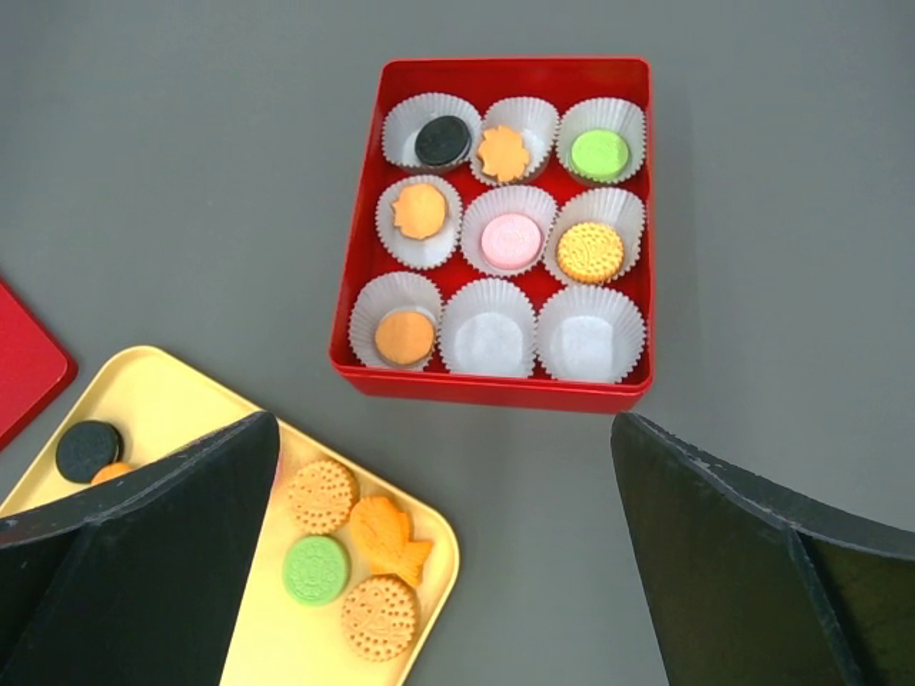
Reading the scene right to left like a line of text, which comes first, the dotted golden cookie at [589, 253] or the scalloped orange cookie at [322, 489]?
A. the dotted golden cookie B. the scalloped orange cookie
A. the dotted golden cookie
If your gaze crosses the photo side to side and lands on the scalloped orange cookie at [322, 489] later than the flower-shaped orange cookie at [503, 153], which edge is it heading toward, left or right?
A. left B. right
A. left
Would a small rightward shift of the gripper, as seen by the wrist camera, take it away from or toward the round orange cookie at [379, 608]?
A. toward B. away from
B. away from
